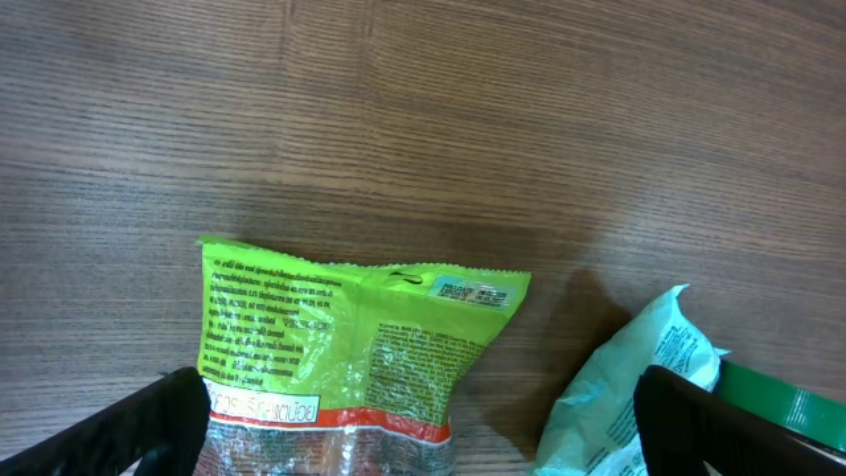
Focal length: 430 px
(1) How far left or right of the fingertips is the pale teal plastic packet @ <588, 442>?
Solution: Something like 3.3 inches right.
(2) Robot self-check: advance 3.7 inches in gripper direction; still short of the green snack bag @ <341, 344>? (Y/N)
Solution: N
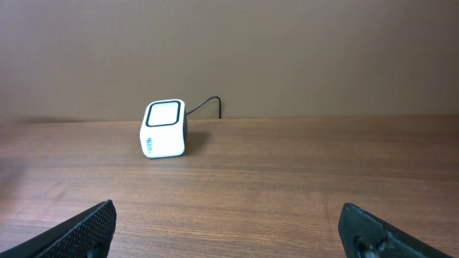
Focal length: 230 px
(3) How far left or right of the fingertips is the small white barcode scanner @ <163, 129>?
Solution: Something like 5.2 inches left.
(4) Robot self-check: advance 6 inches in gripper direction; still short of the small white barcode scanner @ <163, 129>? (Y/N)
Solution: Y
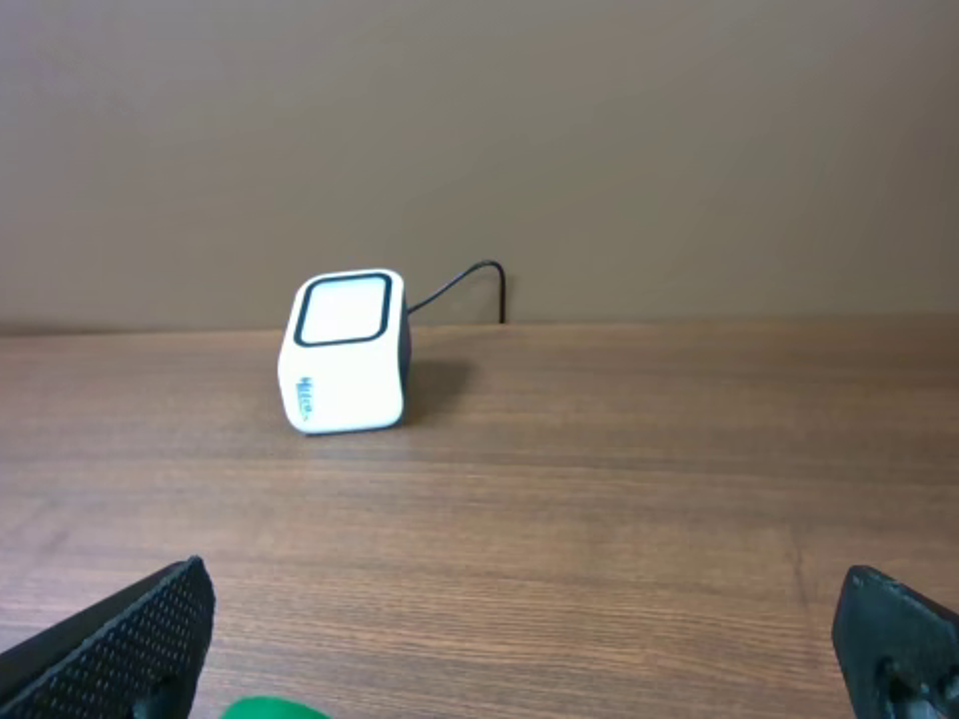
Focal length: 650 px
(5) How far left or right of the fingertips is the small white barcode scanner @ <344, 348>?
Solution: Something like 5.2 inches left.
(6) Robot self-check: advance 7 inches in gripper direction; still short of the small white barcode scanner @ <344, 348>? (Y/N)
Solution: Y
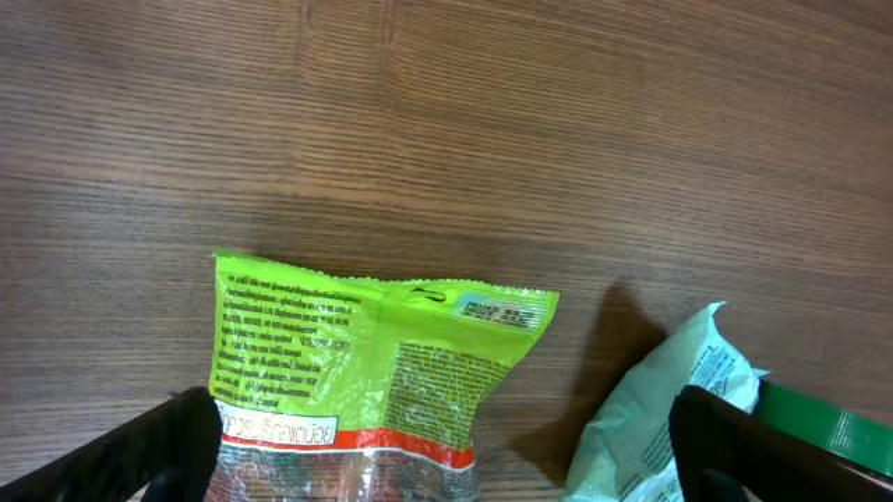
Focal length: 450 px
(7) How far left or right of the fingertips is the pale teal plastic packet @ <624, 465>?
Solution: Something like 3.3 inches right.
(8) Robot self-check: advance 6.6 inches in gripper direction; still short of the pale teal plastic packet @ <624, 465>? (Y/N)
Solution: N
